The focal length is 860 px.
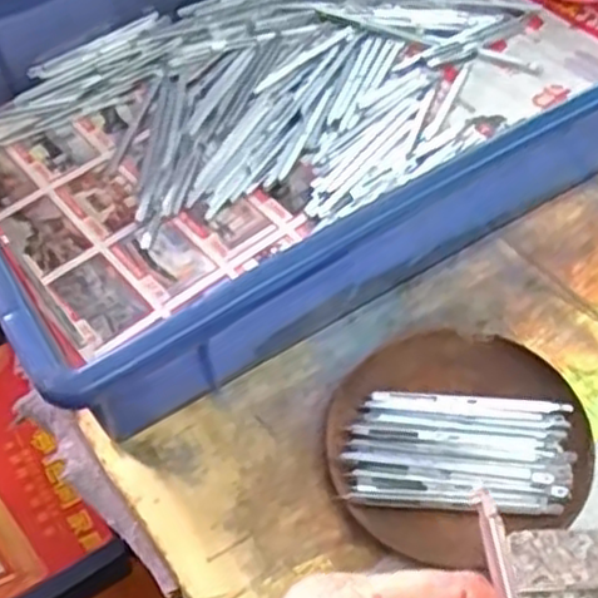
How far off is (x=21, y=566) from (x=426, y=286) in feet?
1.320

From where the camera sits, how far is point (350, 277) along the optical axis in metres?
0.411

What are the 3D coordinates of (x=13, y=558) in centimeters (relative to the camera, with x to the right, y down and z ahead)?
(-21.6, 19.7, 65.9)

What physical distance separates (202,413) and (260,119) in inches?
7.53

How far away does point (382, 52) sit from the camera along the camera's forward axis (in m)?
0.544

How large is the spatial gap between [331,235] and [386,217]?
31 mm

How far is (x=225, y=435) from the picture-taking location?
1.329 feet

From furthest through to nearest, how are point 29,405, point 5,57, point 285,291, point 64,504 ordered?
point 64,504 > point 5,57 > point 29,405 > point 285,291

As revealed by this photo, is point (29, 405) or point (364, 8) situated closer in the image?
point (29, 405)

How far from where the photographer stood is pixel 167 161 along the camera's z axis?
504 millimetres

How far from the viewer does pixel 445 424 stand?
38.3 centimetres

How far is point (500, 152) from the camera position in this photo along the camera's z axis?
40.2cm

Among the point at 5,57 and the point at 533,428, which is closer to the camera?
the point at 533,428

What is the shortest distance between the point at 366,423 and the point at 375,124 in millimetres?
202

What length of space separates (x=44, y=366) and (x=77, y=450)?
0.266ft

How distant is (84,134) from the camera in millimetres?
530

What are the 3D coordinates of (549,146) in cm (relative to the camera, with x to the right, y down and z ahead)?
(12.5, -7.6, 42.2)

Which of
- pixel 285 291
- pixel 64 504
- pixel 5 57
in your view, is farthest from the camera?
pixel 64 504

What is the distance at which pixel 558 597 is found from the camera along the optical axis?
0.288 meters

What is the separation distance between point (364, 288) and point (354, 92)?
0.505ft

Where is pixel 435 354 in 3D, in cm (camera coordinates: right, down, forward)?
(6.6, 2.7, 40.9)

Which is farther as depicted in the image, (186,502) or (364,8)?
(364,8)

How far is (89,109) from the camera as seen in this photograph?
1.767 ft
